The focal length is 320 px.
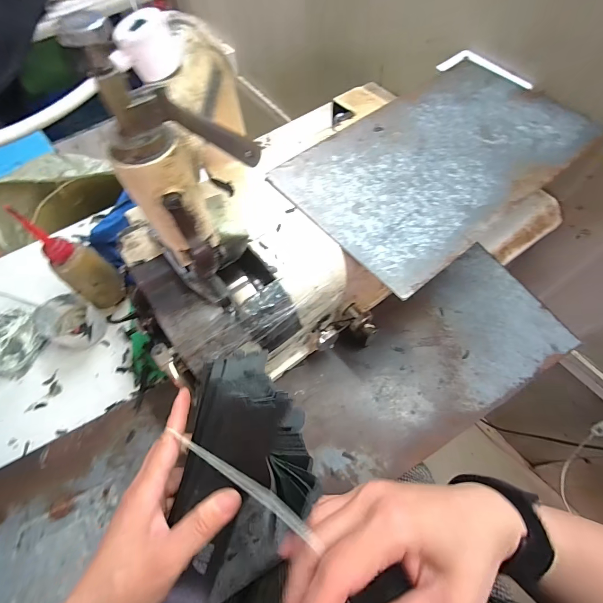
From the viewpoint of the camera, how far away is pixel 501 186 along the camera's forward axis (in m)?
0.400

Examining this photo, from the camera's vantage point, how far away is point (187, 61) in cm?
28.0

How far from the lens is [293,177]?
16.49 inches

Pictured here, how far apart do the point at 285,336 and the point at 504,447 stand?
995 mm

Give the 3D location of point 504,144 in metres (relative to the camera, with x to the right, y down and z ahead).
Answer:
(0.279, -0.217, 0.440)

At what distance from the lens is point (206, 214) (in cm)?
27.6

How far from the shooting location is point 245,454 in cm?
21.5

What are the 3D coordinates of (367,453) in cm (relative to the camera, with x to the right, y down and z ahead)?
(8.1, 18.7, 39.3)

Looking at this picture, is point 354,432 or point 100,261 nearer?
point 354,432

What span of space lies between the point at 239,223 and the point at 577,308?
0.634 m

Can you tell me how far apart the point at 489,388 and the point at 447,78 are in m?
0.479

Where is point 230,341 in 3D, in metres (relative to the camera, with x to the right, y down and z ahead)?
(-0.074, 0.042, 0.336)

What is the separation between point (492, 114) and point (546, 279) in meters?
0.337

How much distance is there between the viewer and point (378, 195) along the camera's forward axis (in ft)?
1.315

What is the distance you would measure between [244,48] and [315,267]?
109.6 cm

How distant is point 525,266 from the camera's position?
63.6 cm

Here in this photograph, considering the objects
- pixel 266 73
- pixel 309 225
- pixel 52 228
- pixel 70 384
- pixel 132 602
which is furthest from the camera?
pixel 266 73

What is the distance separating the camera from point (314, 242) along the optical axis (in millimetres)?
377

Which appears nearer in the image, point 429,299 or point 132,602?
point 132,602

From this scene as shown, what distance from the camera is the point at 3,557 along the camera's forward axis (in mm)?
349

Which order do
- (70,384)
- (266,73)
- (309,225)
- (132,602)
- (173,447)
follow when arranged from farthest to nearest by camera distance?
1. (266,73)
2. (70,384)
3. (309,225)
4. (173,447)
5. (132,602)

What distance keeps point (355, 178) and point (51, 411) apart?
50.9 cm

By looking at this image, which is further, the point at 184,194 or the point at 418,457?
the point at 418,457
